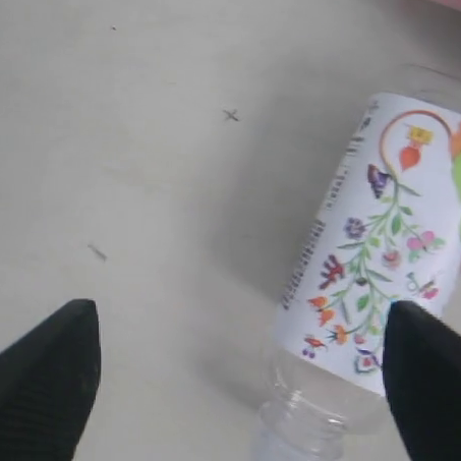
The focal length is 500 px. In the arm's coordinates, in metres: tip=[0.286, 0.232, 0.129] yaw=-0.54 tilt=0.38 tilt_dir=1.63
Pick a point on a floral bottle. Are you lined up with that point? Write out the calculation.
Floral bottle: at (385, 248)
Going straight down, the gripper lands at: (288, 269)
Gap right in the picture: about 0.038 m
Gap up in the picture: about 0.013 m
Picture right, in the arm's axes = (cos(yaw), sin(yaw)) = (cos(-0.54), sin(-0.54)) = (0.858, -0.514)
Picture up, in the arm's axes = (-sin(yaw), cos(yaw)) = (0.514, 0.858)
Move = gap right * picture right + gap up * picture up = 0.038 * (0.858, -0.514) + 0.013 * (0.514, 0.858) = (0.039, -0.008) m
Goal = tip + move = (0.286, 0.232) + (0.039, -0.008) = (0.325, 0.224) m
Distance to move = sqrt(0.039^2 + (-0.008)^2) = 0.040 m
Lined up (within 0.02 m)? 0.040 >= 0.02, so no
